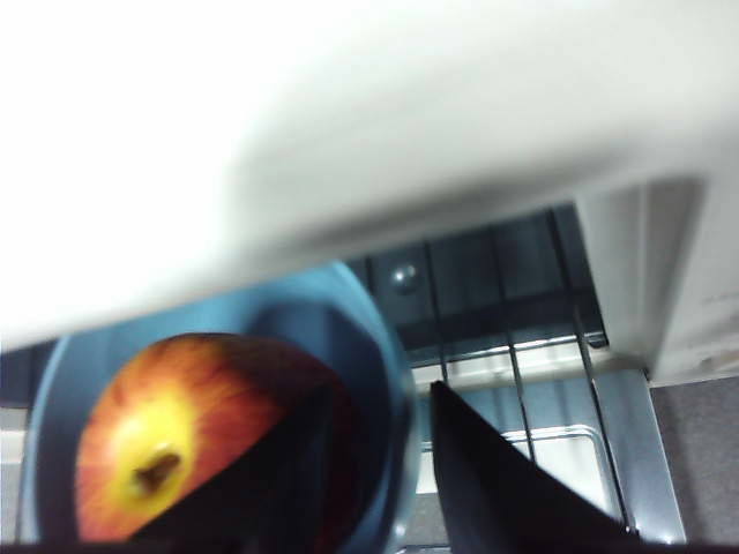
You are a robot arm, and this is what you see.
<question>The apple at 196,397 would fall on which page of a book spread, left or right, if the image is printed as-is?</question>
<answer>left</answer>
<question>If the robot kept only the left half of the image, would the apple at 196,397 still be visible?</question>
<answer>yes</answer>
